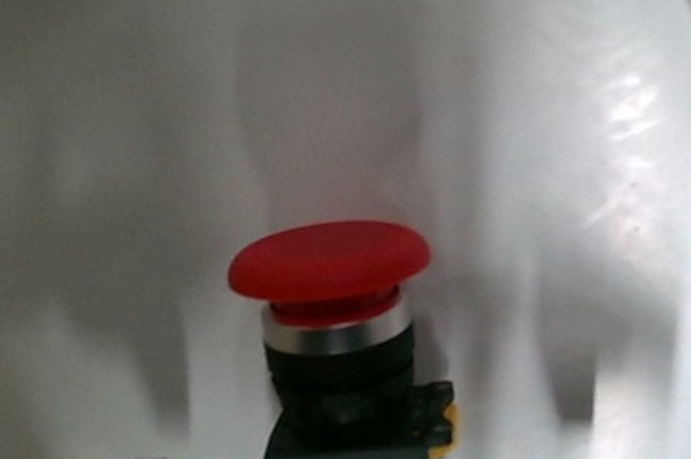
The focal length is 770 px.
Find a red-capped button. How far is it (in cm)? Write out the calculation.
Location: (345, 262)
Edges: (228, 278), (429, 261)
Apparent size = √((429 − 228)² + (278 − 261)²) = 202 px
True size ≈ 3.8 cm
Distance from the camera = focal length × true size / apparent size = 770 × 3.8 / 202 = 14.5 cm
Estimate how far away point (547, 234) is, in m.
0.167
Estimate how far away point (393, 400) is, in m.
0.149
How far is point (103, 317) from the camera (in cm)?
17.6
